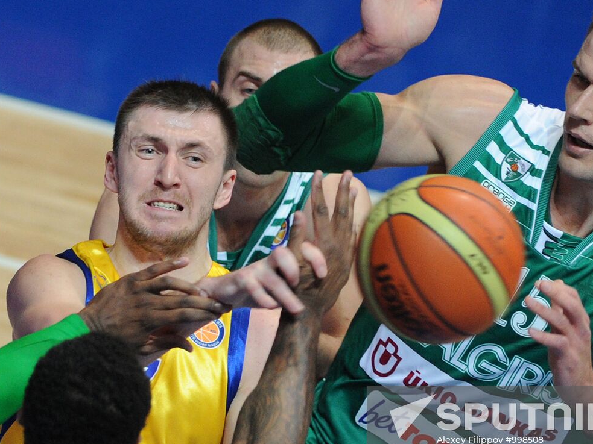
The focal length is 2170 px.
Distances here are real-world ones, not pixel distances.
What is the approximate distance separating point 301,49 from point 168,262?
15.6ft

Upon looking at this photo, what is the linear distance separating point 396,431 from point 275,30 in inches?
132

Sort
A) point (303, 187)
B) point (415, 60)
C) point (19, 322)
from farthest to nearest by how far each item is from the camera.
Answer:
point (415, 60) > point (303, 187) > point (19, 322)

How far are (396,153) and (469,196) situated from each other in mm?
1343

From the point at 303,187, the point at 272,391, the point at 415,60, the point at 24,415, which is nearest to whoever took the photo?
the point at 24,415

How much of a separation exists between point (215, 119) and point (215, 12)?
40.7 ft

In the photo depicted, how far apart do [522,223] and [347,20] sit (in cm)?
1312

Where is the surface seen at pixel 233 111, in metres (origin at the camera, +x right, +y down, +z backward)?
(-0.22, -0.38, -7.48)

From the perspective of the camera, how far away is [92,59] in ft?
57.4

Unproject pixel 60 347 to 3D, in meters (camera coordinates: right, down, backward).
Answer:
(-0.51, 0.27, -4.67)

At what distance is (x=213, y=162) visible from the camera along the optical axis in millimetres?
7025

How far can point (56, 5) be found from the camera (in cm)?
1887

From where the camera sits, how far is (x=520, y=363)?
684 cm

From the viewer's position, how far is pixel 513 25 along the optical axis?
21303mm

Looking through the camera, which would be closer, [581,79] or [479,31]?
[581,79]

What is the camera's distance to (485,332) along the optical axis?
22.4ft

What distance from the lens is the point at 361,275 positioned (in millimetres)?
6018

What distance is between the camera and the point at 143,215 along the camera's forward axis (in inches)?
264

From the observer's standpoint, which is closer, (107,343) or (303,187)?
(107,343)

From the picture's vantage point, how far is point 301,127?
7.12 metres

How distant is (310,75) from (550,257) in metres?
0.96

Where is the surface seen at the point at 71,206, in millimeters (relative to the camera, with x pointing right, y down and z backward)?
(-1421, -95, -13724)

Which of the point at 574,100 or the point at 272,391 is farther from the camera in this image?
the point at 574,100
